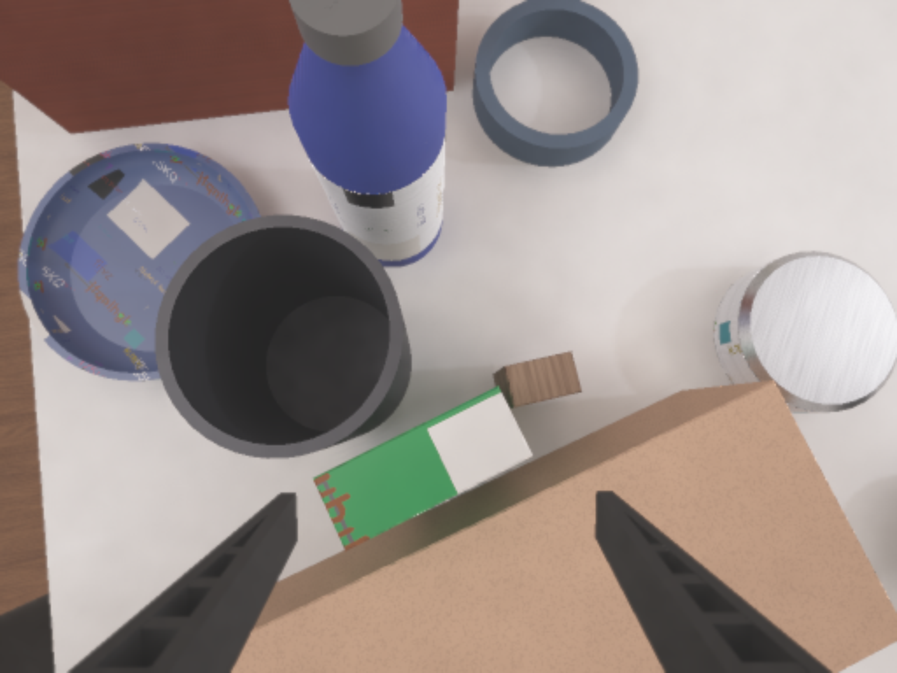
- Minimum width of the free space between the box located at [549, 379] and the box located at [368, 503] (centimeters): 1.1
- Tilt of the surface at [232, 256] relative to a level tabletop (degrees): 90
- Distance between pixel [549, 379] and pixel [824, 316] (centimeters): 15.2
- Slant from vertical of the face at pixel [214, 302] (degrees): 1
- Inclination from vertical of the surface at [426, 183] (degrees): 0
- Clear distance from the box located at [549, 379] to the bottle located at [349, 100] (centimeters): 7.8
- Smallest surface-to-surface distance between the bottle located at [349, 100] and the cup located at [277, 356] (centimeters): 1.7
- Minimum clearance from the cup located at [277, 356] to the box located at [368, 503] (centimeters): 0.7
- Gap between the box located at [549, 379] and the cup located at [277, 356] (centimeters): 4.5
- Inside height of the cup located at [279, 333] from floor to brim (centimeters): 11.4
